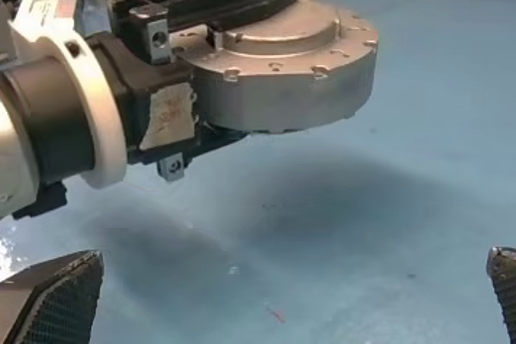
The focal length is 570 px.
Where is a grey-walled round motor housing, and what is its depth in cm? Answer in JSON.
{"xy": [294, 70], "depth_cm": 22.2}
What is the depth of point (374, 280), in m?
0.25
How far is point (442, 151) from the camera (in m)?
0.33
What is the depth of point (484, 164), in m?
0.31
